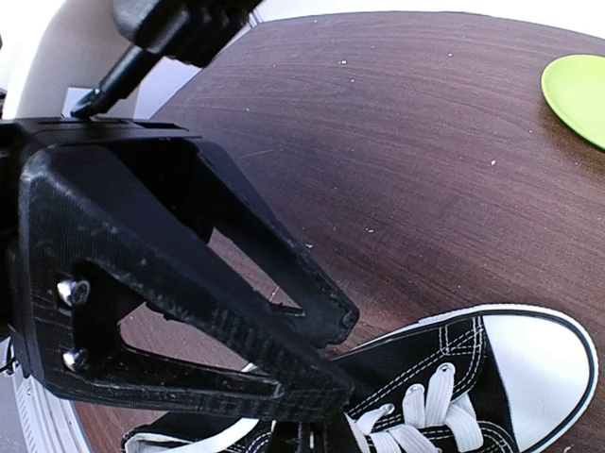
### How far away from the viewer does point column 360, row 292 sit (m)?
0.207 metres

### What distance separates point column 446, row 329 from the camera (m)?
0.144 metres

### Measure point column 284, row 367 to point column 451, row 84, straight line. In m, please.
0.321 metres

### Checking: how far is point column 446, row 329 from point column 360, row 292 (m)?
0.072 metres

### Is point column 451, row 84 farther from the camera than point column 192, row 305, or is it the other way around?
Point column 451, row 84

### hey which is further back, point column 388, row 372 or point column 284, row 367
Point column 388, row 372

